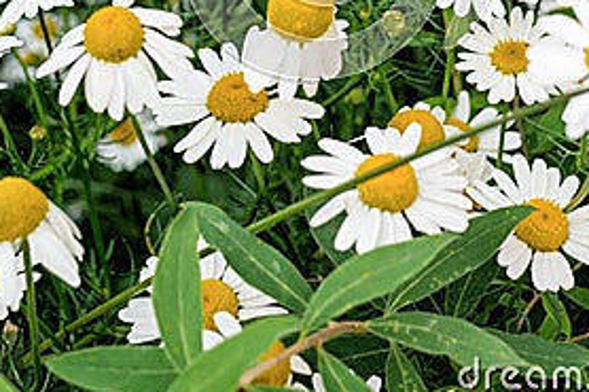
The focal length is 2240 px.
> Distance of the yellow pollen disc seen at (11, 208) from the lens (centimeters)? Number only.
30.3
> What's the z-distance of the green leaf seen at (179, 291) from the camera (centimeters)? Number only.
28.0
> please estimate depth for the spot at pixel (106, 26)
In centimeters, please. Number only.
33.0
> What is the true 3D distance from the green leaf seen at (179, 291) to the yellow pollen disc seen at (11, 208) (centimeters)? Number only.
3.4
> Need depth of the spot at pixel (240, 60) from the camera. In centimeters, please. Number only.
34.0
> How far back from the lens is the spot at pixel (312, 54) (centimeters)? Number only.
33.3
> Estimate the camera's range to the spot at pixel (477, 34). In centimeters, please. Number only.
34.8
